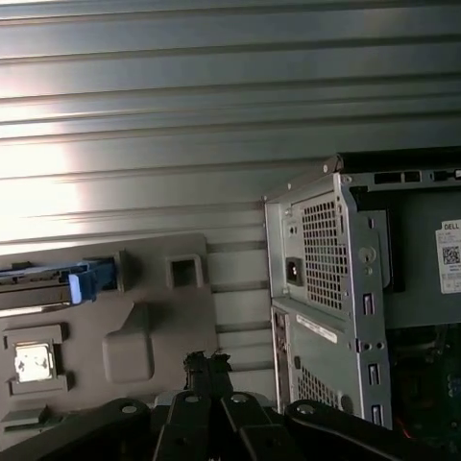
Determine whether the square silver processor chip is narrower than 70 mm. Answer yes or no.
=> Yes
